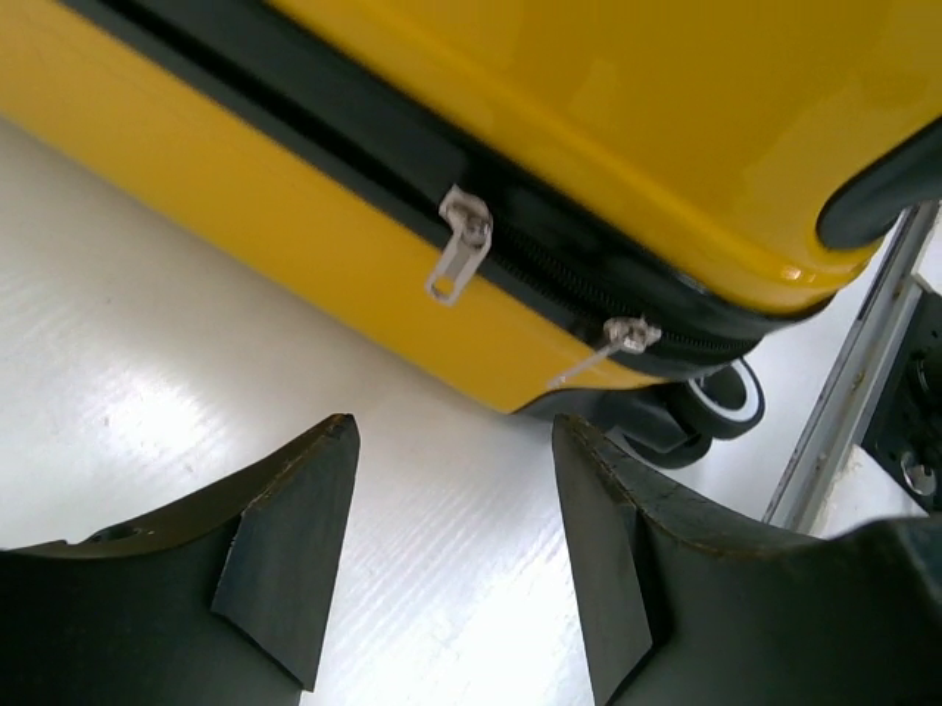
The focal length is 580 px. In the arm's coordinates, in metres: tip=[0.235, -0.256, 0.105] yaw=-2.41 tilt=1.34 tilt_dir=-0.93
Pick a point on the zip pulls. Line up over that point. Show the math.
Zip pulls: pixel (459, 243)
Where the gripper would land: (370, 499)
Error right in the picture: about -0.003 m
Error up in the picture: about 0.049 m
Picture right, in the arm's axes = (cos(yaw), sin(yaw)) = (cos(-2.41), sin(-2.41)) = (-0.744, -0.668)
Picture up, in the arm's axes = (-sin(yaw), cos(yaw)) = (0.668, -0.744)
Move = error right * picture right + error up * picture up = -0.003 * (-0.744, -0.668) + 0.049 * (0.668, -0.744) = (0.035, -0.034) m
New position = tip + move = (0.235, -0.256) + (0.035, -0.034) = (0.270, -0.290) m
Length of the move = sqrt(0.035^2 + (-0.034)^2) = 0.049 m
Lined up already (within 0.02 m)? 0.049 >= 0.02, so no
